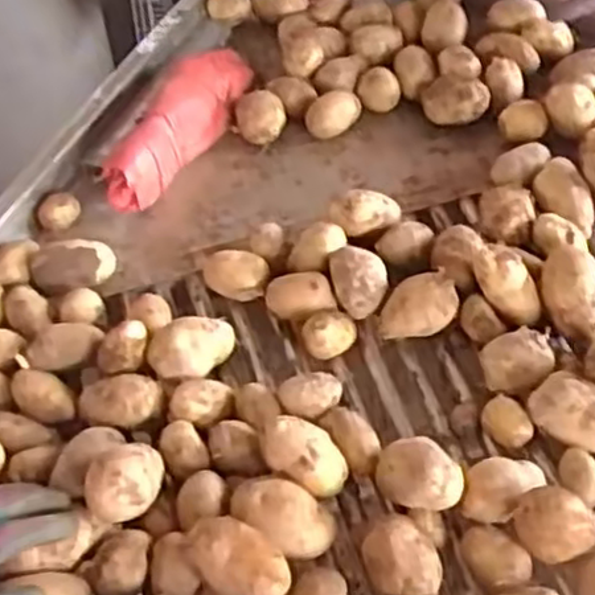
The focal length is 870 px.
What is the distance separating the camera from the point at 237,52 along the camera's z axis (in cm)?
117.6

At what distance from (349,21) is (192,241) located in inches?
15.32

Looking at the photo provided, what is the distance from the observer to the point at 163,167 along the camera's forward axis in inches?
37.70

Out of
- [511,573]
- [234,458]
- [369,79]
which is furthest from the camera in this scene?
[369,79]

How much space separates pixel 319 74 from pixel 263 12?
17.5cm

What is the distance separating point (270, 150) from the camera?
1.024 m

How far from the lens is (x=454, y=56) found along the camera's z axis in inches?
41.29

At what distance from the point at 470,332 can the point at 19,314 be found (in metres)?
0.425

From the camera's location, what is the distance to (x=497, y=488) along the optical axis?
668mm

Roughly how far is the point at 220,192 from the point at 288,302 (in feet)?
0.731

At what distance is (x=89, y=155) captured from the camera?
987 millimetres

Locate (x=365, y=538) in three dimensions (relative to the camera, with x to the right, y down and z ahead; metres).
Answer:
(0.052, 0.183, 0.670)

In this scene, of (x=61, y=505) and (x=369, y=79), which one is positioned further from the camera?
(x=369, y=79)

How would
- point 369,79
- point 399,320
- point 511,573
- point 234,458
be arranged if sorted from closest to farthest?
point 511,573
point 234,458
point 399,320
point 369,79

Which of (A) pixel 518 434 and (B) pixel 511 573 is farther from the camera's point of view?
(A) pixel 518 434

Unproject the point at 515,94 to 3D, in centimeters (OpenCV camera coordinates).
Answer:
(25.4, -23.7, 99.7)

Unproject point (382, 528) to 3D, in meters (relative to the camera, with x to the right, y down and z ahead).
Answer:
(0.065, 0.174, 0.663)

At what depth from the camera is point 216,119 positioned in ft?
3.366

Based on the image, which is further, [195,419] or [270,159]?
[270,159]

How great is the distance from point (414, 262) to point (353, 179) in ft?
0.549

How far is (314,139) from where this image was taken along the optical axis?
1.031 m

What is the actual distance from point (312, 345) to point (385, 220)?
0.547ft

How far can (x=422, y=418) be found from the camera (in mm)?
777
